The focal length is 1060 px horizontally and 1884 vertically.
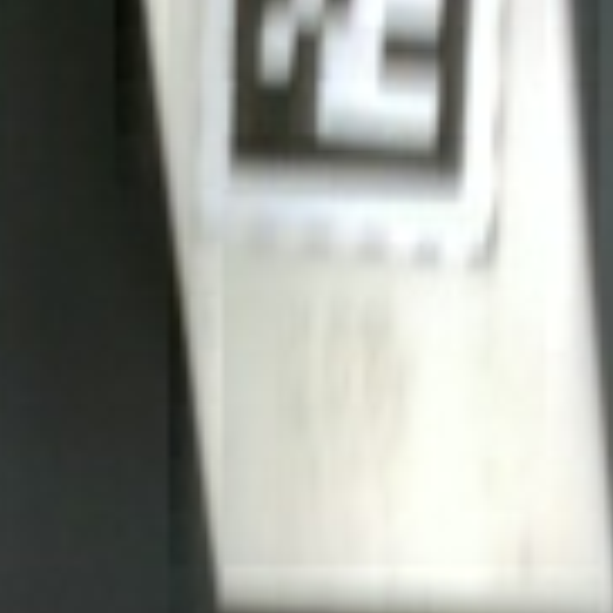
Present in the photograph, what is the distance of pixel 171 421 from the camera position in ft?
0.411

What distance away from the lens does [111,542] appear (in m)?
0.126

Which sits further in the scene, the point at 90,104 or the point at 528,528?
the point at 90,104

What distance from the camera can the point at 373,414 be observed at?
92mm

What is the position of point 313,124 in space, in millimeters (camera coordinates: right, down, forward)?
(1, -9, 89)

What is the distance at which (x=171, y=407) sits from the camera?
125 millimetres

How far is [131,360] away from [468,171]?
1.92 inches

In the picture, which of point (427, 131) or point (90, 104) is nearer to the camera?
point (427, 131)

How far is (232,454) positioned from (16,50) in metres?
0.045

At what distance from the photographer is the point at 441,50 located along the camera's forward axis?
0.090 m

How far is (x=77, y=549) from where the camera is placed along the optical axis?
0.411ft

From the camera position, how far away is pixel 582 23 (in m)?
0.126

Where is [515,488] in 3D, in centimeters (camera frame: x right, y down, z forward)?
(1.8, 0.9, 9.4)

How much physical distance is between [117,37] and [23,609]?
0.130ft

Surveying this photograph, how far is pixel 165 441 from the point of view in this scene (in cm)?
12.5

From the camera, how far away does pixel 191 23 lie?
8.7cm

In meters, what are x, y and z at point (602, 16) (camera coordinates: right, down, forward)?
(0.035, -0.019, 0.126)

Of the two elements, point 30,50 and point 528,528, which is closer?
point 528,528

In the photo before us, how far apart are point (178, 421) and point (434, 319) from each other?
0.142 feet

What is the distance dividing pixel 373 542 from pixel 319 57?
0.079ft

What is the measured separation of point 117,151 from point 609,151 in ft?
0.191
